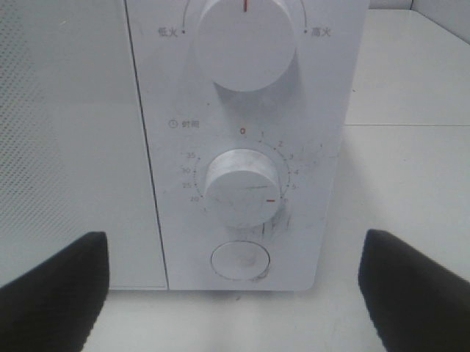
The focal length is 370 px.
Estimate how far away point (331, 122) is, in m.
0.170
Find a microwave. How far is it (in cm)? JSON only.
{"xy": [172, 126], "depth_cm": 17.3}
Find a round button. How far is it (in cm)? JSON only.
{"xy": [240, 259], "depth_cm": 22.4}
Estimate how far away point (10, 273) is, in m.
0.234
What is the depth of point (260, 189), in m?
0.172
